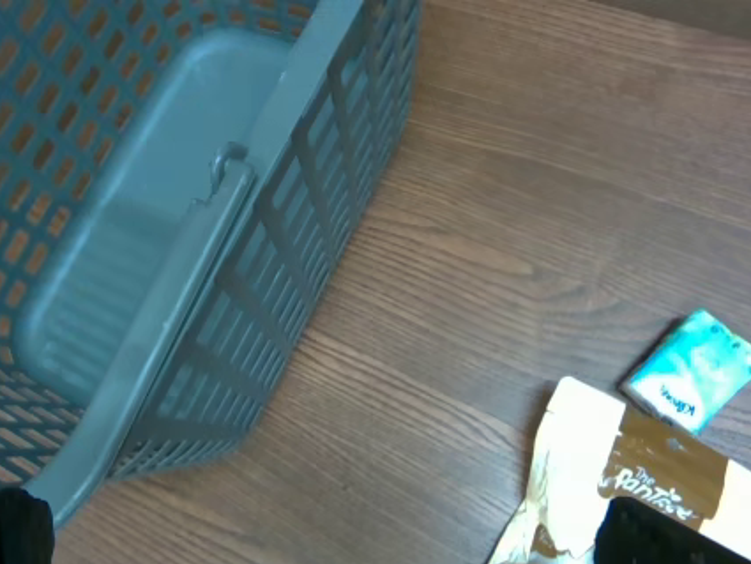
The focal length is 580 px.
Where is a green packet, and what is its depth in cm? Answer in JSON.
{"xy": [702, 363], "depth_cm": 37.8}
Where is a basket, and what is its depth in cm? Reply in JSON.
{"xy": [62, 177], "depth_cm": 46.8}
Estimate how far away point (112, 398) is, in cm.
18.0
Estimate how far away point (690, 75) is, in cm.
46.9
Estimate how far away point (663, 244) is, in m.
0.43
